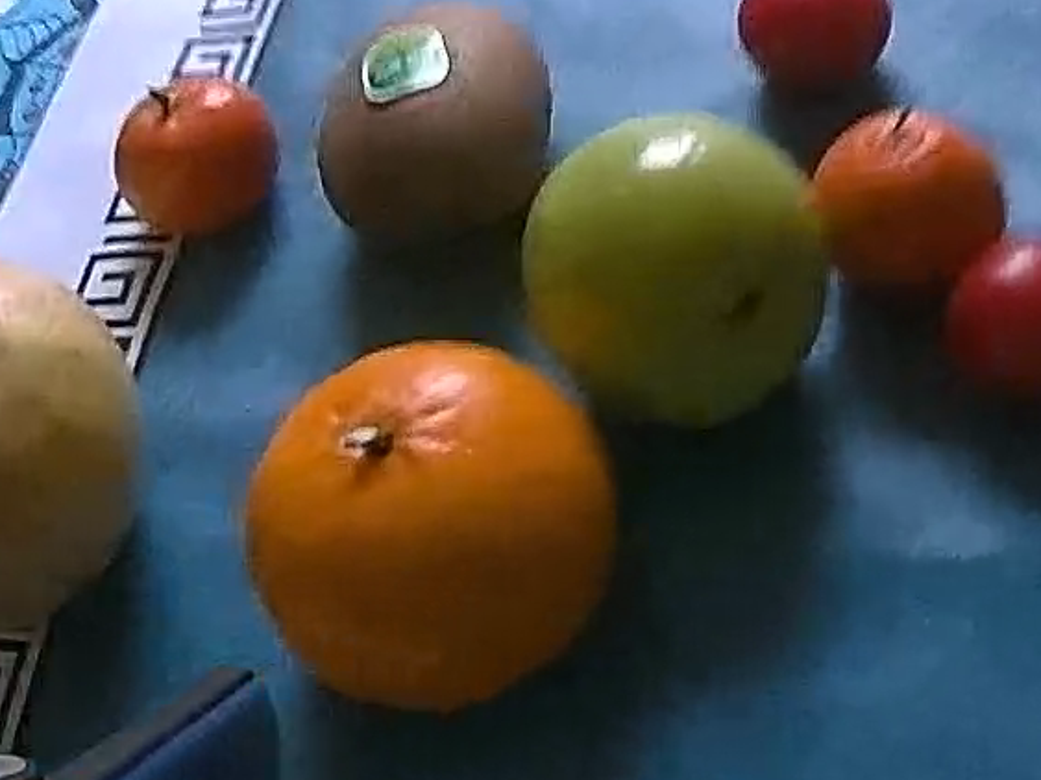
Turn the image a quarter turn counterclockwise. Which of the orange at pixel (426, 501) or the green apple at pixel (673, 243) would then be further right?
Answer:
The orange
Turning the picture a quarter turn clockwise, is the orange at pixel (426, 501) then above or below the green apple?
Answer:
Above
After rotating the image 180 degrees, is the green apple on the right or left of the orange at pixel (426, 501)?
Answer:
Left
